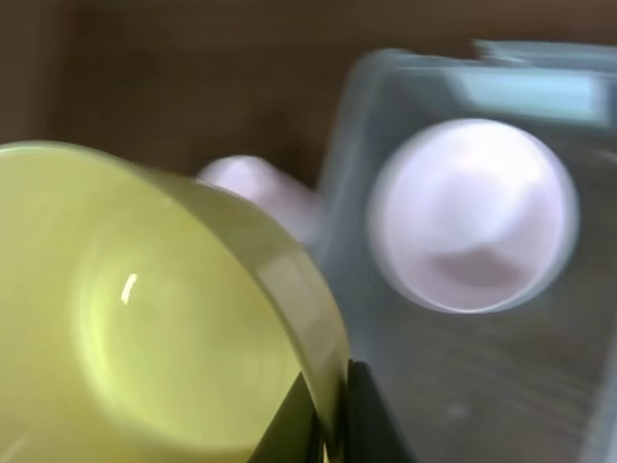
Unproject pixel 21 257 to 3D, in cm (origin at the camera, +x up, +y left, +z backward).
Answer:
(-0.8, 8.4, -13.3)

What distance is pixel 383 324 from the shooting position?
0.354 m

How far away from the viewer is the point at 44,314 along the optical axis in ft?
0.464

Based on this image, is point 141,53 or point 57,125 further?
point 57,125

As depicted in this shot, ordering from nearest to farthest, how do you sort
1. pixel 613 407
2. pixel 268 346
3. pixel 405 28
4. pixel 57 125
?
1. pixel 268 346
2. pixel 613 407
3. pixel 405 28
4. pixel 57 125

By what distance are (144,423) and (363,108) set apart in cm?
20.9

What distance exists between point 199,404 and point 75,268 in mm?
57

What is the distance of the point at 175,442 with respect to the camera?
148 mm

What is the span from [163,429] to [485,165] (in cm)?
23.9

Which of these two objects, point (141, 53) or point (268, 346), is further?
point (141, 53)

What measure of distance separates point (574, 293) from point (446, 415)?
122 millimetres

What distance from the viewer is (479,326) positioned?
31.1 cm

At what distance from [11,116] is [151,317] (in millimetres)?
796

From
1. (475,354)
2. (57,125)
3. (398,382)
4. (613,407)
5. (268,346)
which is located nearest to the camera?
(268,346)

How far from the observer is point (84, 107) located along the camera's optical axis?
2.177 feet

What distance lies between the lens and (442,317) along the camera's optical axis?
0.328 meters

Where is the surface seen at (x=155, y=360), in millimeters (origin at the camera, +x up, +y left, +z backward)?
(-40, 48, -143)

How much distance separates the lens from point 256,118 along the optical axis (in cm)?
46.0

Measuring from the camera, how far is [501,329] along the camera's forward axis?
0.995 ft

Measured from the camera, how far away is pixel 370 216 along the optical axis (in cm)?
31.6

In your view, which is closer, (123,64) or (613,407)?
(613,407)

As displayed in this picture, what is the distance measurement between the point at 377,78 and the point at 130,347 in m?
0.208

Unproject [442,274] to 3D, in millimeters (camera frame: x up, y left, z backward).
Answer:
(-29, -90, -297)
